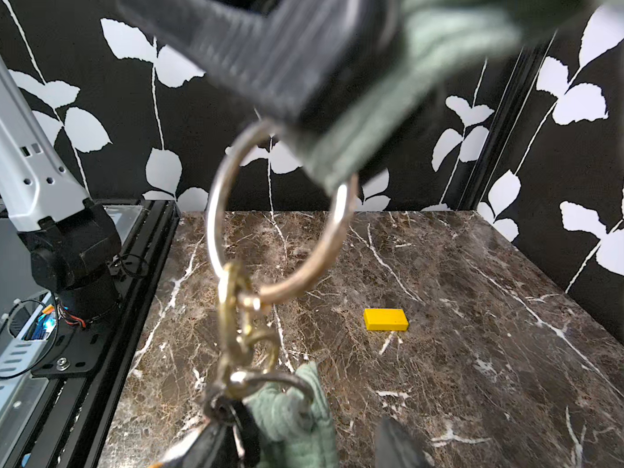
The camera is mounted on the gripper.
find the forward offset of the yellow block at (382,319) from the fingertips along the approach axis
292 millimetres
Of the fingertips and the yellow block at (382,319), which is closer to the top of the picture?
the yellow block at (382,319)
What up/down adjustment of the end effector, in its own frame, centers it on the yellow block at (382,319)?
180 millimetres down
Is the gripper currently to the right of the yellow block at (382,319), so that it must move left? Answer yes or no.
no
